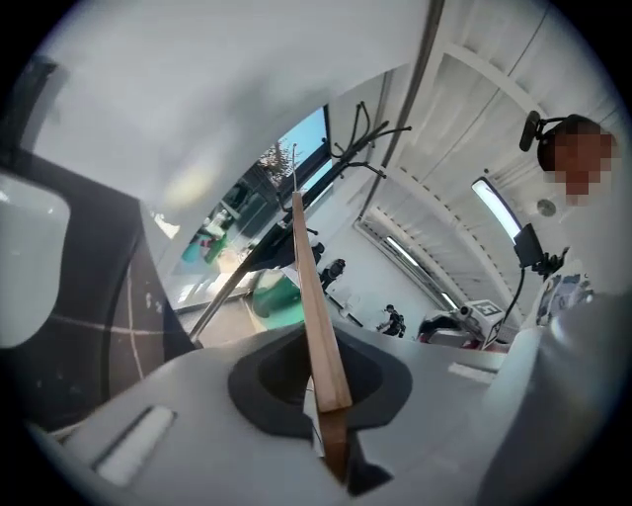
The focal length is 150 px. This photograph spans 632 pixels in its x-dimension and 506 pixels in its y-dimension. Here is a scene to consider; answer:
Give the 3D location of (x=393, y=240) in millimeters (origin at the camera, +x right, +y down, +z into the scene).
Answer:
(2149, -315, 3839)

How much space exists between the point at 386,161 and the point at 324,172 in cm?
131.1

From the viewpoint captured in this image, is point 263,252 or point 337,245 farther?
point 337,245

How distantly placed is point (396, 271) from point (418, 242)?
56.15 inches

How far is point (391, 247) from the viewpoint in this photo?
4557 mm

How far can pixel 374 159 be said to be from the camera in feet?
6.604

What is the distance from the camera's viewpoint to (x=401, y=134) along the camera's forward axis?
1391 millimetres

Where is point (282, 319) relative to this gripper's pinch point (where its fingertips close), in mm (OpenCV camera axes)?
(-300, 552, 1140)

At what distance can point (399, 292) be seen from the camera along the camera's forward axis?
443.0 centimetres

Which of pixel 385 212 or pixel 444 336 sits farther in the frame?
pixel 385 212

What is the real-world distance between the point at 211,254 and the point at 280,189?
0.822 m

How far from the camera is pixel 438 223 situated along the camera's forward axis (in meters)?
2.303

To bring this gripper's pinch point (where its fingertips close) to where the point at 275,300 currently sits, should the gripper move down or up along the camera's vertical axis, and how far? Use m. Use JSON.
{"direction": "down", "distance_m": 0.379}

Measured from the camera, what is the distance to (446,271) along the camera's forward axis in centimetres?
317.2

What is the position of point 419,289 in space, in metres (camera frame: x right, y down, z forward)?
(3.448, 1.236, 4.318)

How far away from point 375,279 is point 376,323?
148.0 centimetres

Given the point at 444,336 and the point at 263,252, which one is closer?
the point at 444,336

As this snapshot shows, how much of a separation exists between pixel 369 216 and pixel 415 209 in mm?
1627

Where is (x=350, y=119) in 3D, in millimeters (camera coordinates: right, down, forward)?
(293, -1132, 1004)

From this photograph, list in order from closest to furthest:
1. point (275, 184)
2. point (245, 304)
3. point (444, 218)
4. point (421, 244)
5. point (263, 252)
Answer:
point (263, 252) < point (275, 184) < point (245, 304) < point (444, 218) < point (421, 244)

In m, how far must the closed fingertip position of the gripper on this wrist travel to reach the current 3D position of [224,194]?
0.652

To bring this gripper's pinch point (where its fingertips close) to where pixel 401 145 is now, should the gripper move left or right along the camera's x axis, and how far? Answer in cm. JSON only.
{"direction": "right", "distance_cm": 110.6}

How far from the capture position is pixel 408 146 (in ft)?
5.333

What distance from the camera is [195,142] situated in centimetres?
30.9

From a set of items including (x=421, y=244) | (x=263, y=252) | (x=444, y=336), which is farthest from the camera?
(x=421, y=244)

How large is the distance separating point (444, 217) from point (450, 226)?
0.176 metres

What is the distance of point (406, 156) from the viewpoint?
1.797 meters
